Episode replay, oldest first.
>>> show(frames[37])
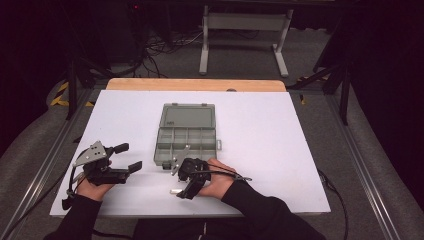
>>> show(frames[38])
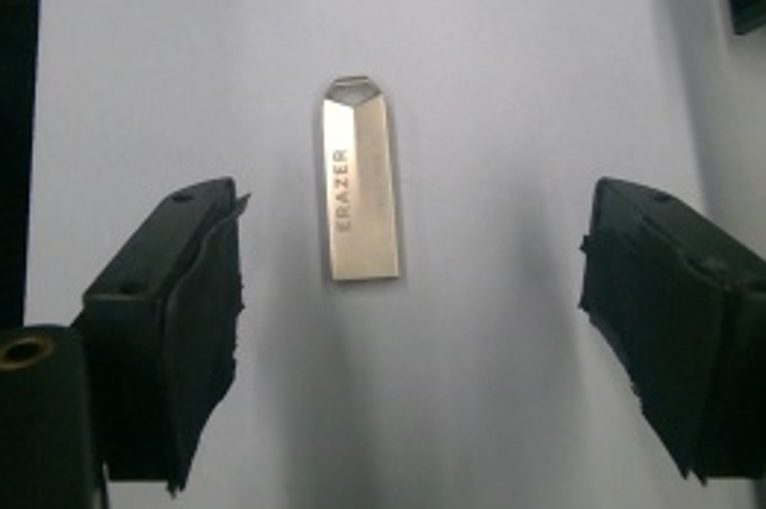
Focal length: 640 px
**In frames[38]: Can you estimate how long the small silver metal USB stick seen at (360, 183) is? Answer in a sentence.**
Based on the photo, the length of the small silver metal USB stick seen at (360, 183) is estimated at 3.8 cm.

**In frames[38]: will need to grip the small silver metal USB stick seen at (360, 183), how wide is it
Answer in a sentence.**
The real width of the small silver metal USB stick seen at (360, 183) is roughly 1.2 cm.

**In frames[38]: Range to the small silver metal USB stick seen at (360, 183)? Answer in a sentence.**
The z-distance from the camera to the small silver metal USB stick seen at (360, 183) is 11.8 cm.

